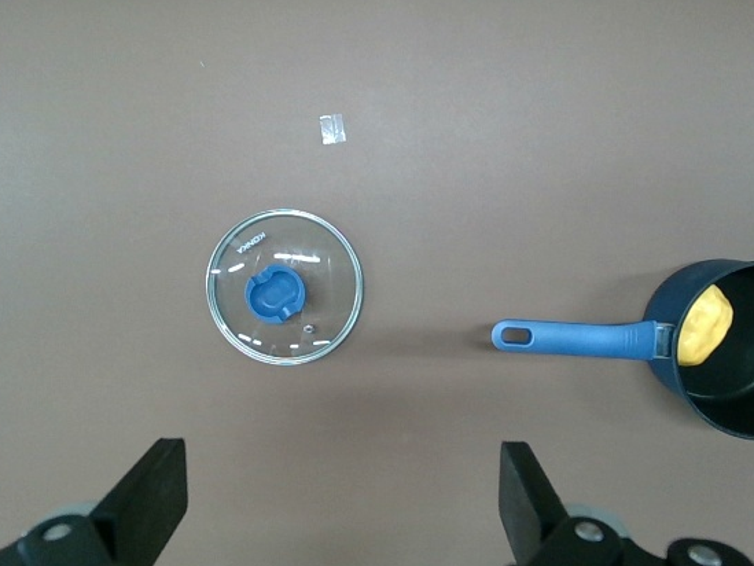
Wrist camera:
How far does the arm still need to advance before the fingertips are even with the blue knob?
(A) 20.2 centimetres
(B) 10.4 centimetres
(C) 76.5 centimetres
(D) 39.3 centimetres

D

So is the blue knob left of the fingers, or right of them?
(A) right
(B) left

B

